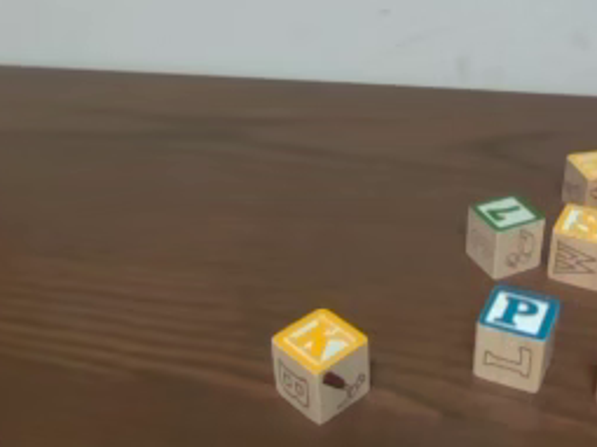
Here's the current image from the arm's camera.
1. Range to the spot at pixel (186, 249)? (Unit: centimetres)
roughly 43.9 cm
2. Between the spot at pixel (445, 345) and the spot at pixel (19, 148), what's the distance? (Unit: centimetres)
roughly 35.8 cm
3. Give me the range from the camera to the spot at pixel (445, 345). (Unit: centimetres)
roughly 35.6 cm
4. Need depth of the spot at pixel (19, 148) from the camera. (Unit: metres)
roughly 0.564 m
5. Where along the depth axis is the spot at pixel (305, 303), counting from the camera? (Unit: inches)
roughly 15.3 in
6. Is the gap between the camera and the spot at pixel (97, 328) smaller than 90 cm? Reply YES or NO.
YES
